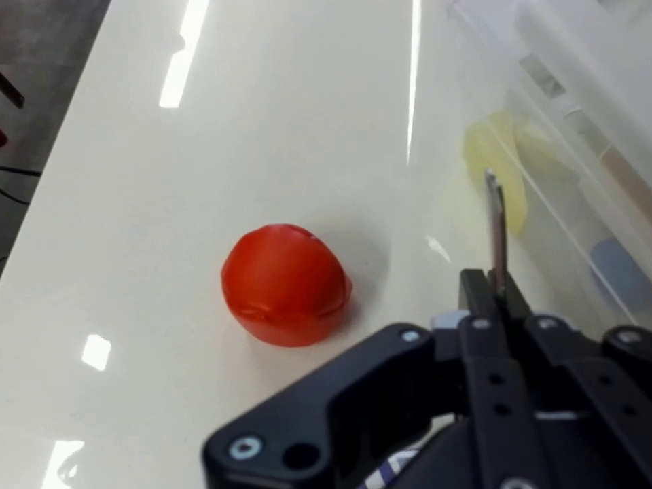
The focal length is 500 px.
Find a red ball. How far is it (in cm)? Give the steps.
Location: (288, 287)
Opposite edges: (239, 240), (331, 332)
Size in the image = √((331 − 239)² + (332 − 240)²) = 130 px
Real size ≈ 6.0 cm
Distance from the camera = focal length × real size / size in the image = 500 × 6.0 / 130 = 23.1 cm
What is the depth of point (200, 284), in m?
0.260
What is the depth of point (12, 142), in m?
1.323
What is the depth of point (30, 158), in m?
1.305
